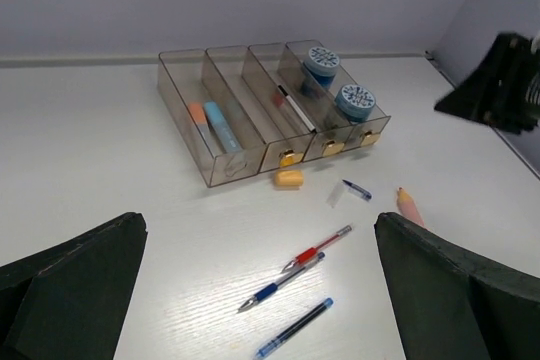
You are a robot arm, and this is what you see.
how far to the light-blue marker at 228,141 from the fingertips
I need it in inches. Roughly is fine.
17 in
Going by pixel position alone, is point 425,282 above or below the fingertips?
below
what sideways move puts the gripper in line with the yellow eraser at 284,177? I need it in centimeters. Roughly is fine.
2 cm right
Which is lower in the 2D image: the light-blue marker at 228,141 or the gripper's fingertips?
the gripper's fingertips
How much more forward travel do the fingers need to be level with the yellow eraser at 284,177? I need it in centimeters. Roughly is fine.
27 cm
